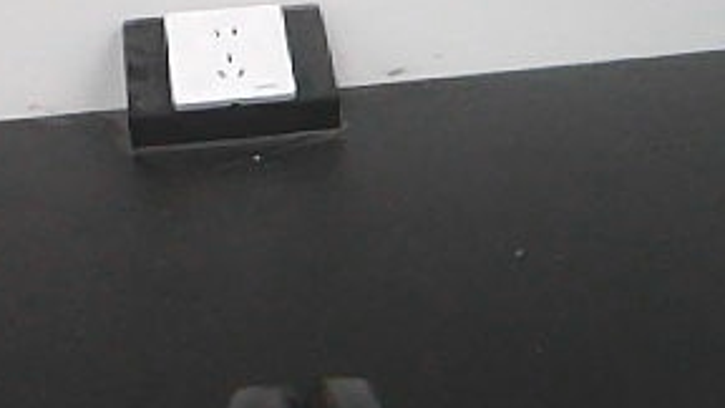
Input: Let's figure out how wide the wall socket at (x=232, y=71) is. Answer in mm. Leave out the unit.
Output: 82
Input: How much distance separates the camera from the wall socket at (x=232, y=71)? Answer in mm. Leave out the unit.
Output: 846
